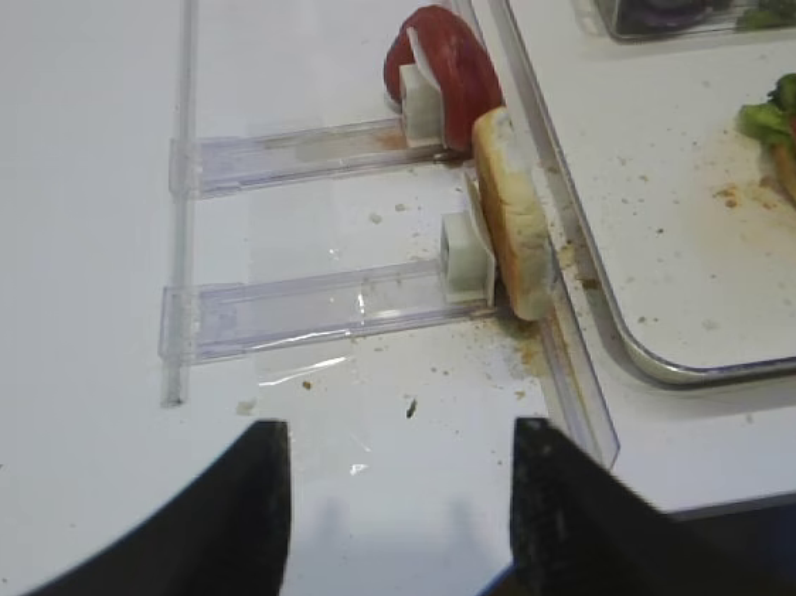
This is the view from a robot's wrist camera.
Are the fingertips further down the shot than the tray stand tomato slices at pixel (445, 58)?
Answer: yes
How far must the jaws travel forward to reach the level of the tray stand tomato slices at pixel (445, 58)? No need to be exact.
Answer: roughly 0.26 metres
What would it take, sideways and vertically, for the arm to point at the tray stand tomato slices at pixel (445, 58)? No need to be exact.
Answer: right: 0.03 metres / up: 0.06 metres
